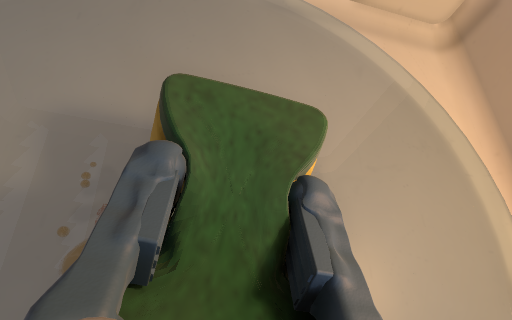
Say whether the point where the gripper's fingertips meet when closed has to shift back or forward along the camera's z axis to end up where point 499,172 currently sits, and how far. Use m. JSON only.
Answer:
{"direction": "forward", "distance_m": 0.090}

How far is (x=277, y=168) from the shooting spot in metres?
0.120

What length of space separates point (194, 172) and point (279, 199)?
0.090ft

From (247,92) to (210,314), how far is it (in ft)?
0.255

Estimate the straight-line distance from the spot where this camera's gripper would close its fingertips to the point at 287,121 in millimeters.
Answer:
32

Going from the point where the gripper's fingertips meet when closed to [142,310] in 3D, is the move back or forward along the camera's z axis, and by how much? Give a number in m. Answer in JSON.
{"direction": "back", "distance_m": 0.034}

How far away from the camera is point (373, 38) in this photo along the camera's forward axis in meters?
0.253

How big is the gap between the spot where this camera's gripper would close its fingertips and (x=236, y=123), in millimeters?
23

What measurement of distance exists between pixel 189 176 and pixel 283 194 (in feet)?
0.097

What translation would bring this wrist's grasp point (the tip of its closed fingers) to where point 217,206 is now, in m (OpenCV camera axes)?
(-0.004, 0.004, -0.013)

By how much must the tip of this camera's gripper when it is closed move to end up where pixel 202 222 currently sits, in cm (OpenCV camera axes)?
(-0.8, 0.9, -1.8)

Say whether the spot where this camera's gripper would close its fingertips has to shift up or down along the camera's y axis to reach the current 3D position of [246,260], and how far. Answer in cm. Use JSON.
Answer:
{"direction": "down", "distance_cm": 1.9}

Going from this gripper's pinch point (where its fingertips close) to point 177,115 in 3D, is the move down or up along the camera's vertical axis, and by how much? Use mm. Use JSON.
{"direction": "up", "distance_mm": 24}

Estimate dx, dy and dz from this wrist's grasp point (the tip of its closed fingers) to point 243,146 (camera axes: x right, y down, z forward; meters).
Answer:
(0.003, -0.014, 0.000)

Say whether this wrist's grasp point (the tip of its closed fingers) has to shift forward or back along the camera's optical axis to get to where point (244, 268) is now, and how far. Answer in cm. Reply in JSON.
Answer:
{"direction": "back", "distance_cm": 2.1}

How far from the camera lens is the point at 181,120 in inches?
4.66

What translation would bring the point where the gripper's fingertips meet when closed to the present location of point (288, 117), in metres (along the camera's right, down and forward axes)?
(0.020, -0.025, 0.011)

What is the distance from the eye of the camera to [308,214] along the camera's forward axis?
0.358 ft

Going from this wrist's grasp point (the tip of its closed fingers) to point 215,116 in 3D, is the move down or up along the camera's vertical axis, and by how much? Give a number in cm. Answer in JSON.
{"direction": "up", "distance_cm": 2.4}

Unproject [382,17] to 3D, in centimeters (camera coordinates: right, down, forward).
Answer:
(8.9, -10.1, 25.8)
